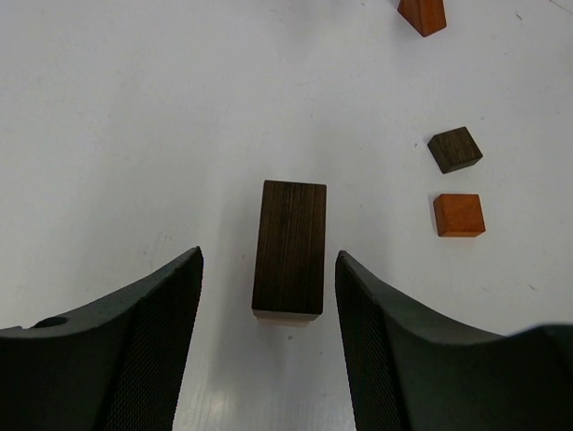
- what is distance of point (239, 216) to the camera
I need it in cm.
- 27.5 centimeters.
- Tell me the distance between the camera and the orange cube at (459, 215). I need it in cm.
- 26.7 centimeters.
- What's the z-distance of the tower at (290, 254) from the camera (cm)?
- 15.8 centimeters.
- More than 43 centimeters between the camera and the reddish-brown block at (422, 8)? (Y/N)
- N.
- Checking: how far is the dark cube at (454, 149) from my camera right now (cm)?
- 28.8 centimeters.
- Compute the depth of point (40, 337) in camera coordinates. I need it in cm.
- 5.7 centimeters.
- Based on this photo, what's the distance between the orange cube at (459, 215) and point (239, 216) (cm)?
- 16.2 centimeters.
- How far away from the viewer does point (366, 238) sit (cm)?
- 27.2 centimeters.
